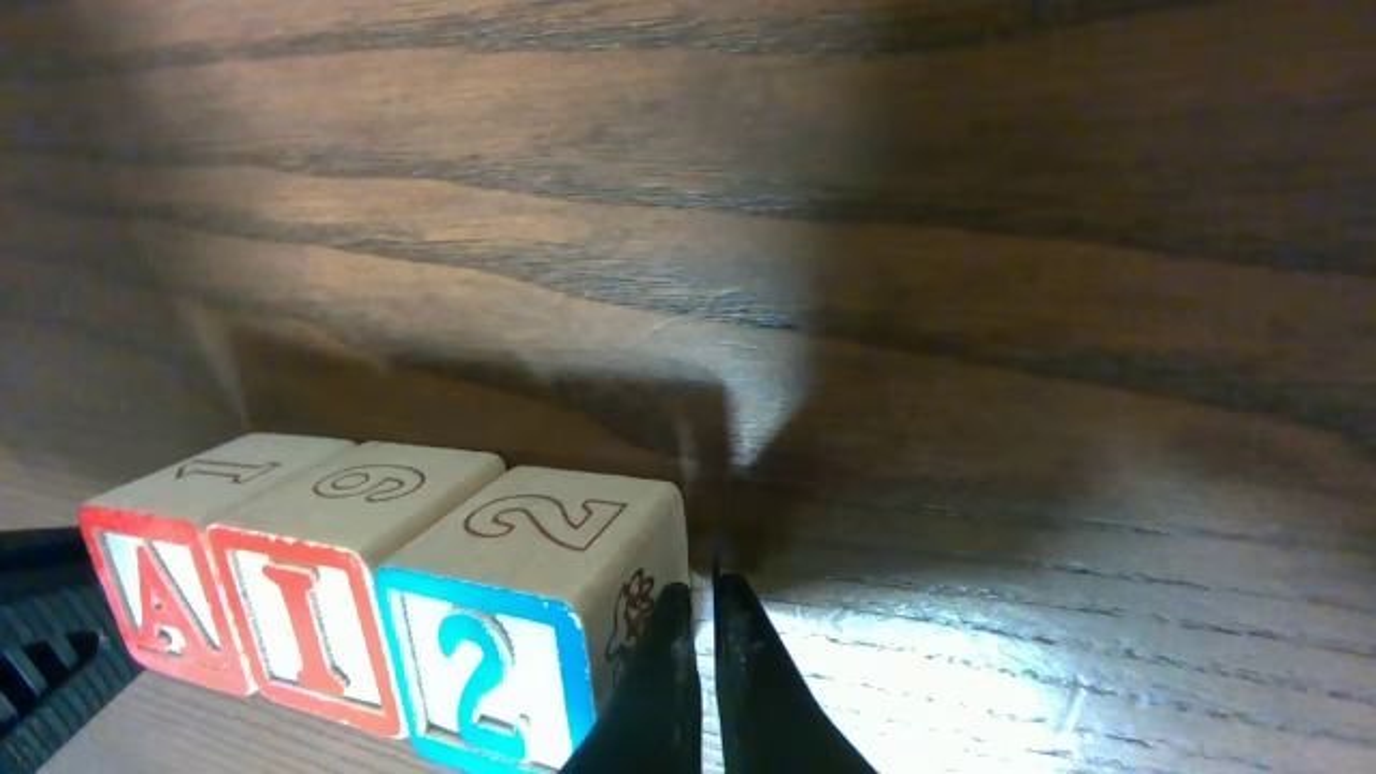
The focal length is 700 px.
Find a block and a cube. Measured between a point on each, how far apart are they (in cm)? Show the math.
Block: pixel (304, 540), depth ≈ 8.9 cm
Cube: pixel (145, 519), depth ≈ 10.0 cm
Offset across the image ≈ 2.9 cm
Depth offset = 10.0 − 8.9 = 1.1 cm
Distance = √(offset across the image² + depth offset²) = √(2.9² + 1.1²) = 3.1 cm
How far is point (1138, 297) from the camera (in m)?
0.072
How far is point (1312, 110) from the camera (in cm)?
6.3
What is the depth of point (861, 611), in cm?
9.5
